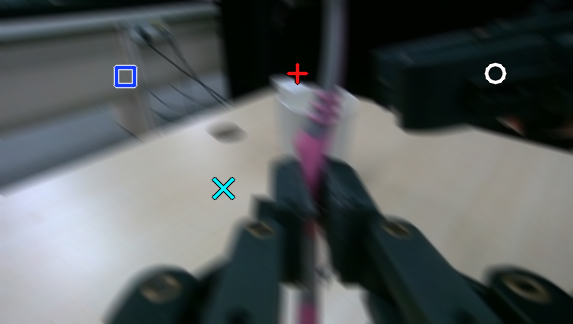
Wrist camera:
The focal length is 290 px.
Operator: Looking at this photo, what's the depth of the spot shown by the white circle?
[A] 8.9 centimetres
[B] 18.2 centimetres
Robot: [A]
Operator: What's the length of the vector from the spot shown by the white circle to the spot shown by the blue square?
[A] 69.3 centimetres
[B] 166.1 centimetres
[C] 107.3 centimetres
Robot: [B]
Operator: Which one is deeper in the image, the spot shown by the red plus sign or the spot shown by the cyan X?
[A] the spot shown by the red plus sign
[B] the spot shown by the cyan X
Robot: [A]
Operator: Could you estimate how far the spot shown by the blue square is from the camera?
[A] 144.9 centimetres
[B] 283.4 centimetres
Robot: [A]
